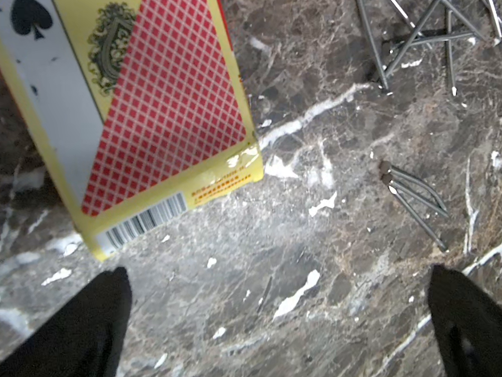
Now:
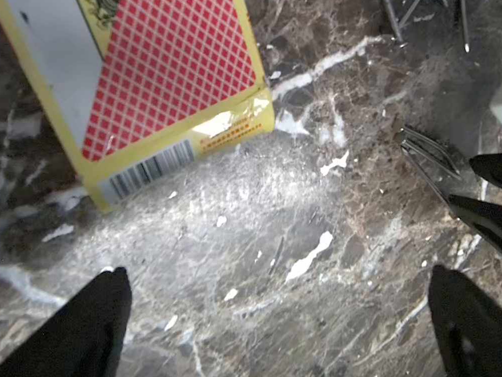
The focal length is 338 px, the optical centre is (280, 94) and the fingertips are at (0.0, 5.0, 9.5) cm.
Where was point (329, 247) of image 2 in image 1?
[316, 285]
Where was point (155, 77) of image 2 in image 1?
[151, 137]
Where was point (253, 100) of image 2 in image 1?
[243, 153]
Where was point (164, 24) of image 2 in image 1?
[161, 89]
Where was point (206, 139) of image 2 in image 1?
[198, 191]
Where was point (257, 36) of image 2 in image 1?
[249, 89]
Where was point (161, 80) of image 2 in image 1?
[157, 139]
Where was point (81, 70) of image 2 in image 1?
[83, 134]
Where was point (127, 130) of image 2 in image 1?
[123, 187]
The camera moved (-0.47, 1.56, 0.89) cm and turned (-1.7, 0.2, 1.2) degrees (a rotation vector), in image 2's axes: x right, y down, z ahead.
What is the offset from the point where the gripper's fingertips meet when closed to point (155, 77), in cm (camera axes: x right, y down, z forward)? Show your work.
Match in image 1: (151, 137)
Lens distortion: small
With the camera's turn undone = (151, 137) rotated by (1.7, -0.2, -1.2) degrees = (151, 130)
Disparity in y = 130 - 77 = 53 px
Pixels from centre = 130 - 94 = 36 px
Depth = (focal length * move down - pixels from centre * move ahead) / disparity = (338 * 1.56 - 36 * 0.89) / 53 = (527.28 - 32.04) / 53 = 495.24 / 53 = 9.3 cm
Right of the camera = (x - centre x) * depth / focal length = (155 - 280) * 9.3 / 338 = -3.4 cm
Down from the camera = (y - centre y) * depth / focal length = (77 - 94) * 9.3 / 338 = -0.5 cm
Offset = (right, down, depth) - fingertips = (-3.4, -0.5, 9.3) - (0.0, 5.0, 9.5) = (-3.4, -5.5, -0.2) cm
If I closed now, would that point be between the fingertips? no
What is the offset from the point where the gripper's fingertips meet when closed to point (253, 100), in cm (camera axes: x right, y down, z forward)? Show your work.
Match in image 1: (243, 153)
Lens distortion: small
With the camera's turn undone = (243, 153) rotated by (1.7, -0.2, -1.2) degrees = (243, 144)
Disparity in y = 144 - 100 = 44 px
Pixels from centre = 144 - 94 = 50 px
Depth = (focal length * move down - pixels from centre * move ahead) / disparity = (338 * 1.56 - 50 * 0.89) / 44 = (527.28 - 44.5) / 44 = 482.78 / 44 = 11.0 cm
Right of the camera = (x - centre x) * depth / focal length = (253 - 280) * 11.0 / 338 = -0.9 cm
Down from the camera = (y - centre y) * depth / focal length = (100 - 94) * 11.0 / 338 = 0.2 cm
Offset = (right, down, depth) - fingertips = (-0.9, 0.2, 11.0) - (0.0, 5.0, 9.5) = (-0.9, -4.8, 1.5) cm
If I closed now, would that point be between the fingertips? no
